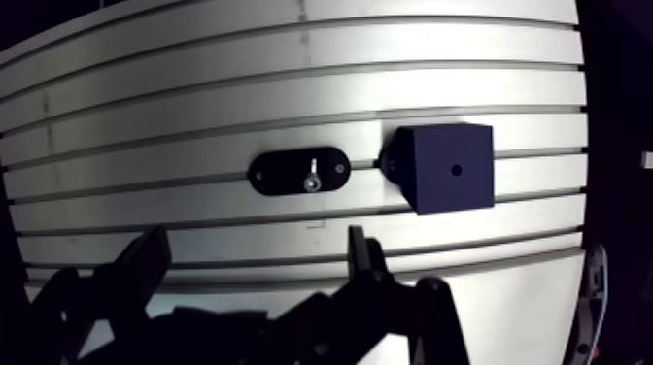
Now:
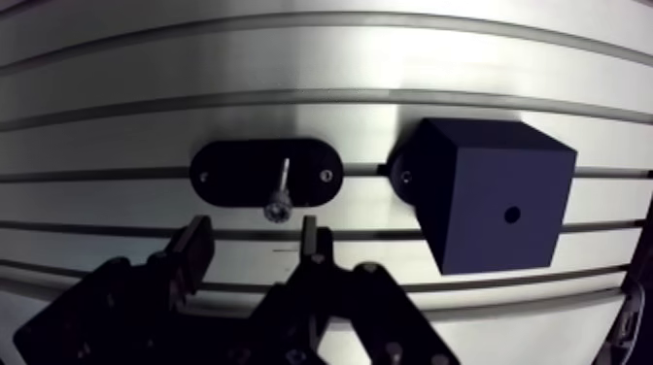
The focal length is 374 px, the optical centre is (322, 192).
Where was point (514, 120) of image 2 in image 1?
[460, 122]
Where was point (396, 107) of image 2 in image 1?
[381, 122]
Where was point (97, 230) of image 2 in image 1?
[171, 227]
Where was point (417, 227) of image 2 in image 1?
[404, 202]
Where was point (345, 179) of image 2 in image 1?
[352, 171]
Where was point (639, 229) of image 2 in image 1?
[584, 195]
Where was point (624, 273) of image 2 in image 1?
[580, 234]
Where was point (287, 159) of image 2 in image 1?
[314, 159]
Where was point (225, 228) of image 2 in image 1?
[274, 214]
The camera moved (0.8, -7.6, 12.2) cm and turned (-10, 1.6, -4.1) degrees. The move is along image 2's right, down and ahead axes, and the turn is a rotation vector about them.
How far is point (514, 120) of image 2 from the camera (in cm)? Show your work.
In image 1: (460, 122)
Lens distortion: too large to triangulate
Depth ≈ 22.9 cm
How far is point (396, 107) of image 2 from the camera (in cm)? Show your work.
In image 1: (381, 122)
Lens distortion: small
Corrected for the turn = (381, 122) rotated by (10, -1.6, 4.1) degrees = (380, 56)
Disparity in y = 56 - 107 = -51 px
Pixels from centre = 56 - 192 = -136 px
Depth = (focal length · move down - pixels from centre · move ahead) / disparity = (374 · (-7.6) - (-136) · 12.2) / (-51) = (-2842.4 - (-1659.2)) / (-51) = -1183.2 / (-51) = 23.2 cm
